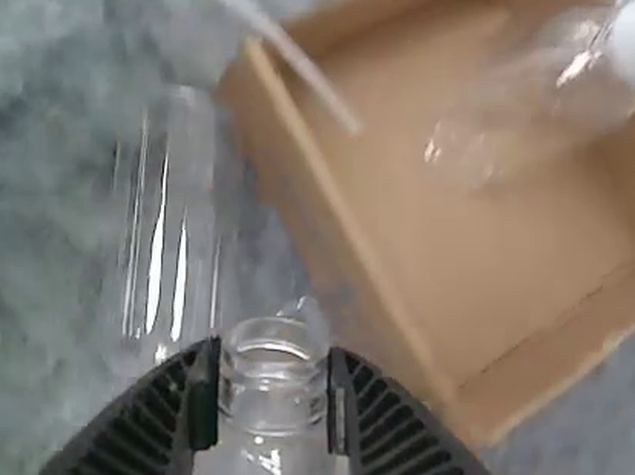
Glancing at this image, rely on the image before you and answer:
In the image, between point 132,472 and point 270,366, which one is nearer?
point 132,472

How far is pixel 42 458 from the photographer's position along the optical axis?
0.729ft

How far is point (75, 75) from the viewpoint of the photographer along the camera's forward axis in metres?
0.253

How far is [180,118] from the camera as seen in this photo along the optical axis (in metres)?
0.262

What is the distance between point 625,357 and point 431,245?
104 millimetres

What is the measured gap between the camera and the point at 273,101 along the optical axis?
220mm

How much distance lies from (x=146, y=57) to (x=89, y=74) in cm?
2.2

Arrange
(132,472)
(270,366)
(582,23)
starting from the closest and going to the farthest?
(132,472)
(270,366)
(582,23)

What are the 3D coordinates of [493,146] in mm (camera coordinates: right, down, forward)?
(76, -39, 298)

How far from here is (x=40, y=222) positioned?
0.238 meters

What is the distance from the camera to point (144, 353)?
0.784 feet

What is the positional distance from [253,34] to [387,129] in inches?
2.62

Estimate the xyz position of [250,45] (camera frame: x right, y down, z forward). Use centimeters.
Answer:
(-2.1, -6.1, 22.0)

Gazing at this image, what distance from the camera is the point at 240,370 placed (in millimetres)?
120

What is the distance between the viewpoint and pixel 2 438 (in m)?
0.220

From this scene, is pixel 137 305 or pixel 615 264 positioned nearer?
pixel 137 305

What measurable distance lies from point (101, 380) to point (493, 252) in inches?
6.52

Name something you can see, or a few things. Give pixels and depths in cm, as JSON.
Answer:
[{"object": "open bottle", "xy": [266, 363], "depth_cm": 12.2}]
